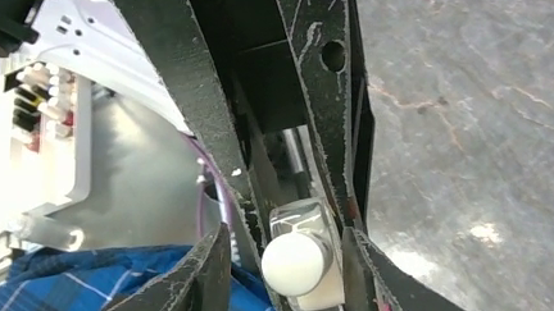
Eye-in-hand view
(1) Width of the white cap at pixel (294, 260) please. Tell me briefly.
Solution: Edge to edge, the white cap at pixel (294, 260) spans 1.6 centimeters.
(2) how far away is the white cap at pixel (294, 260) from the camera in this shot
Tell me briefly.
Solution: The z-distance from the camera to the white cap at pixel (294, 260) is 12.5 centimeters.
